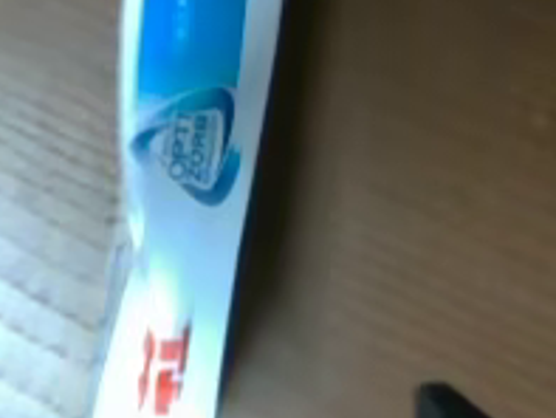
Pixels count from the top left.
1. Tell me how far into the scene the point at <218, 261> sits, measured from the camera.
Estimated at 0.14 m.
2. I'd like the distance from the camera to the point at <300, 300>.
Depth: 0.19 m.
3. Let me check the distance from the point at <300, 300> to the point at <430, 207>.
Estimated: 0.03 m.
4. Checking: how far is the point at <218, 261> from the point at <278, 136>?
It comes to 0.05 m.
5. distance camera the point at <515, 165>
0.19 m.
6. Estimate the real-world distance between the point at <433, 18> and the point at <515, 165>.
Best guess: 0.03 m.
